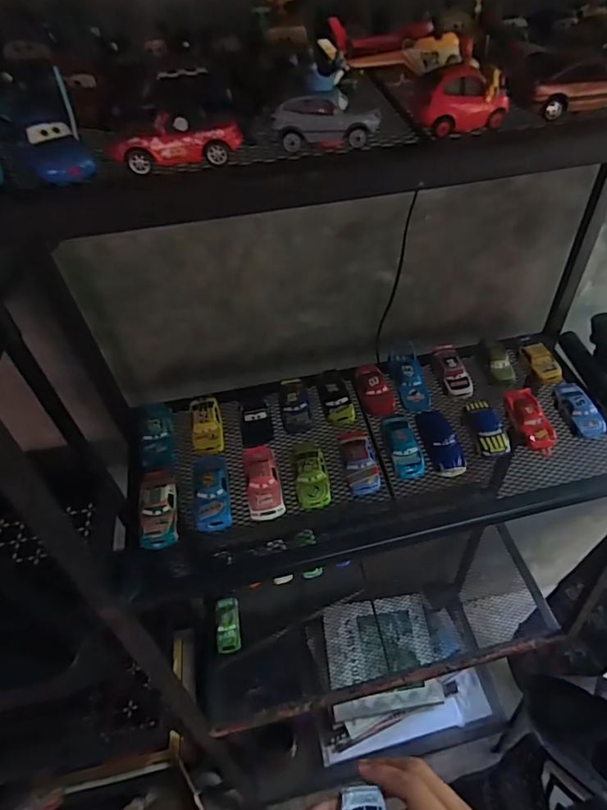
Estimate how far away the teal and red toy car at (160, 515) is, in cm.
50.3
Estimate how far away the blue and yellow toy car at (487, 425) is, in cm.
55.3
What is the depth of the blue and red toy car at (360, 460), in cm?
53.9
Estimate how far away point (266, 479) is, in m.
0.511
